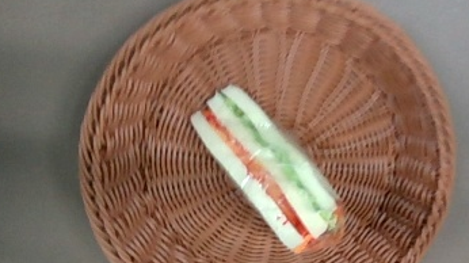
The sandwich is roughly 51 mm across.
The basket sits 437 mm from the camera.
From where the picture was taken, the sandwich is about 376 mm away.
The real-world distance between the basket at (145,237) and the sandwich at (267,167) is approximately 138 mm.
